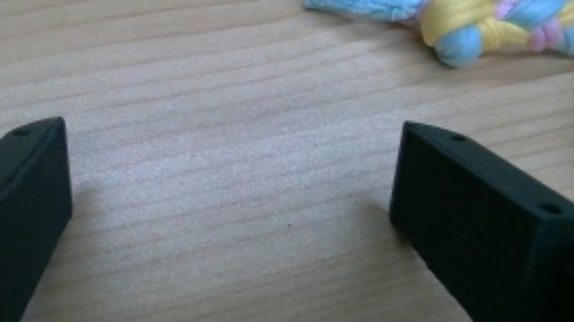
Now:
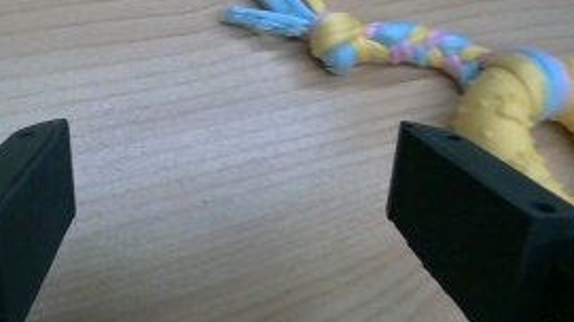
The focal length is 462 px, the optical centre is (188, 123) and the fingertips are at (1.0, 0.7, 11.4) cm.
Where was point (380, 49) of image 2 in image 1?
[517, 33]
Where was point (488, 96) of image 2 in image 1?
out of view
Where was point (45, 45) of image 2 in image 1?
[99, 38]
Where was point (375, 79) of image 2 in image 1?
[509, 72]
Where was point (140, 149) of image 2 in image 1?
[209, 158]
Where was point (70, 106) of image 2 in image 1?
[126, 108]
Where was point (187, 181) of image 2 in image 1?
[267, 199]
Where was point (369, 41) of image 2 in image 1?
[502, 22]
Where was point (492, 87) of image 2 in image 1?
out of view
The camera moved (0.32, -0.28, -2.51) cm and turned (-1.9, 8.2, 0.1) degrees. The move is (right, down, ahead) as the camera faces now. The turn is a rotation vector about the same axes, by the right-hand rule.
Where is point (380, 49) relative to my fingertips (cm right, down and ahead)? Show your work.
Same point in image 1: (517, 33)
Lens distortion: small
With the camera's turn undone = (517, 33) rotated by (1.9, -8.2, -0.1) degrees = (428, 25)
Parallax in x = 428 - 380 = 48 px
Pixels from centre = 428 - 188 = 240 px
Depth = (focal length * move right - pixels from centre * move ahead) / parallax = (462 * 0.32 - 240 * (-2.51)) / 48 = (147.84 - (-602.4)) / 48 = 750.24 / 48 = 15.6 cm
Right of the camera = (x - centre x) * depth / focal length = (380 - 188) * 15.6 / 462 = 6.5 cm
Down from the camera = (y - centre y) * depth / focal length = (49 - 123) * 15.6 / 462 = -2.5 cm
Offset = (right, down, depth) - fingertips = (6.5, -2.5, 15.6) - (1.0, 0.7, 11.4) = (5.5, -3.2, 4.2) cm
Between the fingers? no
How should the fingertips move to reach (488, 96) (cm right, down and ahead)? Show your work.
Same point in image 1: out of view, so can't triangulate
Depth by eye ~ 13.6 cm
Right of the camera = (x - centre x) * depth / focal length = (488 - 188) * 13.6 / 462 = 8.8 cm
Down from the camera = (y - centre y) * depth / focal length = (96 - 123) * 13.6 / 462 = -0.8 cm
Offset = (right, down, depth) - fingertips = (8.8, -0.8, 13.6) - (1.0, 0.7, 11.4) = (7.8, -1.5, 2.2) cm
Between the fingers? no
